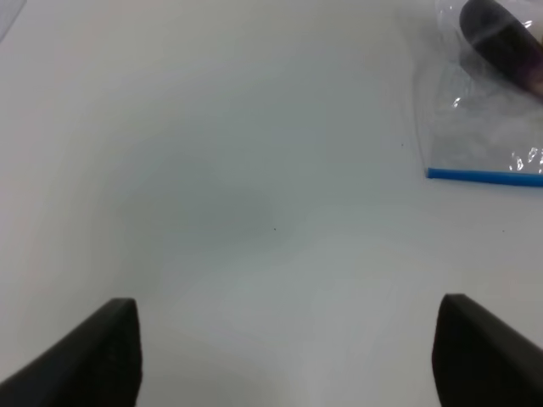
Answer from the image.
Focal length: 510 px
range to point 57,297: 13.9 inches
point 307,357 camera range: 12.9 inches
farther object (point 213,173 | point 120,274): point 213,173
depth at point 170,336: 13.2 inches
larger camera distance point 399,365 or point 366,65: point 366,65
Euclidean distance point 307,357 to point 120,274: 5.6 inches
estimated 3D distance, point 57,297 to point 366,65: 13.7 inches
